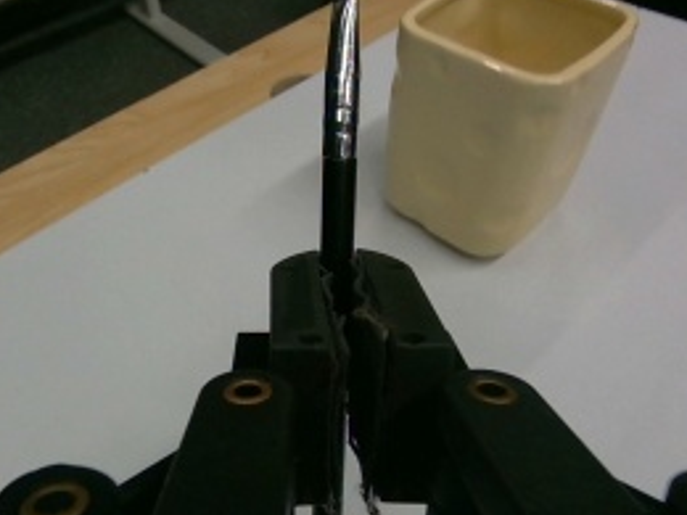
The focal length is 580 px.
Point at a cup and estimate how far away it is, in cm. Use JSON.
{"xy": [513, 40], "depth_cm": 29.6}
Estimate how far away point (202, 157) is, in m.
0.374
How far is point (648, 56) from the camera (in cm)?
41.9
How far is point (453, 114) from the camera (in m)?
0.253
